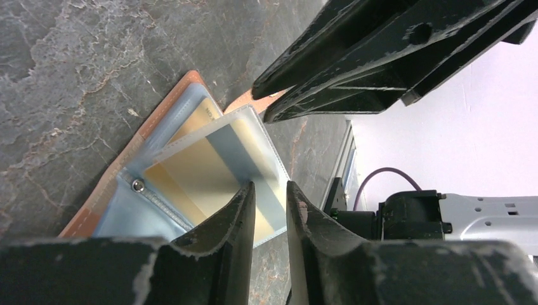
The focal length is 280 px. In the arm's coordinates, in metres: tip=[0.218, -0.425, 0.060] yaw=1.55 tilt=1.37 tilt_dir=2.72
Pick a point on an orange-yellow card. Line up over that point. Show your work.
Orange-yellow card: pixel (190, 178)
Going straight down, the gripper lands at: (269, 187)
Offset right in the picture ≈ -0.027 m
Offset up in the picture ≈ 0.003 m
Picture right, in the arm's axes = (cos(yaw), sin(yaw)) = (cos(1.55), sin(1.55)) = (0.021, 1.000)
Picture up, in the arm's axes = (-sin(yaw), cos(yaw)) = (-1.000, 0.021)
Move = offset right * picture right + offset up * picture up = -0.027 * (0.021, 1.000) + 0.003 * (-1.000, 0.021) = (-0.004, -0.027) m
Target = tip + move = (0.218, -0.425) + (-0.004, -0.027) = (0.214, -0.452) m
Distance to move = sqrt((-0.004)^2 + (-0.027)^2) = 0.027 m
Already lined up (within 0.02 m)? 0.027 >= 0.02, so no
